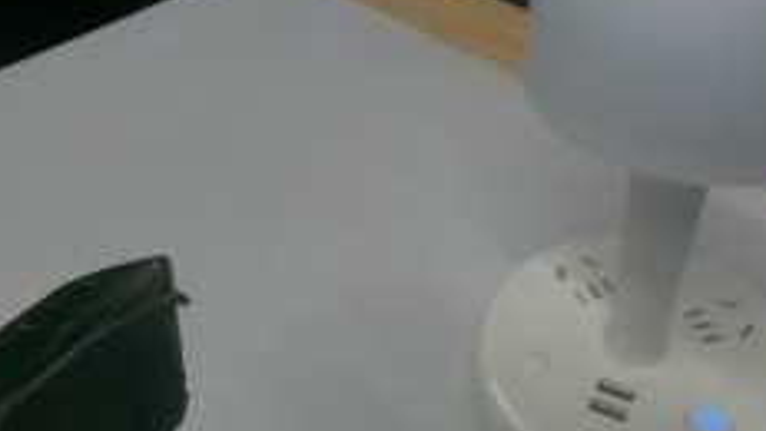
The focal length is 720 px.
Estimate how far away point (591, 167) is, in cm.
38.6
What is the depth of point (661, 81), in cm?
15.2
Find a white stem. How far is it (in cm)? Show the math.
Pixel: (661, 217)
Edges: (619, 266), (678, 278)
Span in pixels = √((678 − 619)² + (278 − 266)²) = 60 px
Actual span ≈ 1.9 cm
Depth = focal length × actual span ÷ span in pixels = 720 × 1.9 ÷ 60 = 22.8 cm
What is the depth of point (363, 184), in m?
0.382
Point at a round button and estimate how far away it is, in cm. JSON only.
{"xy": [707, 422], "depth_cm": 24.1}
